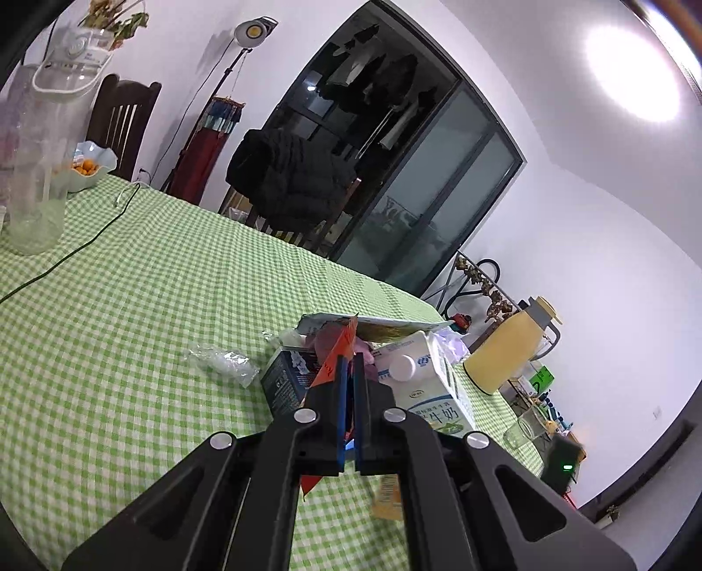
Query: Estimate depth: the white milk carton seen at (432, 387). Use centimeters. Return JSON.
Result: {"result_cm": 27.6}
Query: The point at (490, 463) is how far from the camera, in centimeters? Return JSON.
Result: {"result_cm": 5.4}
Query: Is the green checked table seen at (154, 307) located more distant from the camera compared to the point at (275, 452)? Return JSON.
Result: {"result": true}
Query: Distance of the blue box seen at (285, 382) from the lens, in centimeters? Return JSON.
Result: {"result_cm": 26.3}
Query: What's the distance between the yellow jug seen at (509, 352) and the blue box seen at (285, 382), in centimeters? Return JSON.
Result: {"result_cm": 62.6}
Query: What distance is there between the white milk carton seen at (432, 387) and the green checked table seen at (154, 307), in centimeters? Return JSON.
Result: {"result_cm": 34.5}
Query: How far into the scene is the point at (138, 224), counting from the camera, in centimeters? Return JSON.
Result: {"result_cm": 35.7}
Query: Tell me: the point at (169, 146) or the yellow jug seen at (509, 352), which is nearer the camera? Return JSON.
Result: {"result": "yellow jug seen at (509, 352)"}
